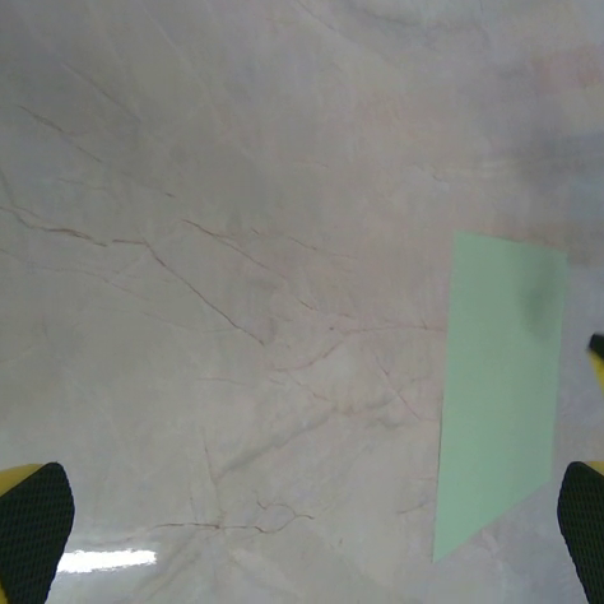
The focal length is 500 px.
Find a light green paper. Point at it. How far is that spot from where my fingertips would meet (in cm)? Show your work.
Where the fingertips would meet: at (313, 489), depth ≈ 9.3 cm
Light green paper: at (507, 297), depth ≈ 34.5 cm
Ahead = object depth − fingertip depth = 34.5 − 9.3 = 25.2 cm
Right of the fingertips ≈ 13.7 cm
Down from the fingertips ≈ -3.7 cm
Distance = √(ahead² + right² + down²) = √(25.2² + 13.7² + (-3.7)²) = 28.9 cm
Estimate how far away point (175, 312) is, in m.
0.161
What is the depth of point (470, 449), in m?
0.319
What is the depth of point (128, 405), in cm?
15.1
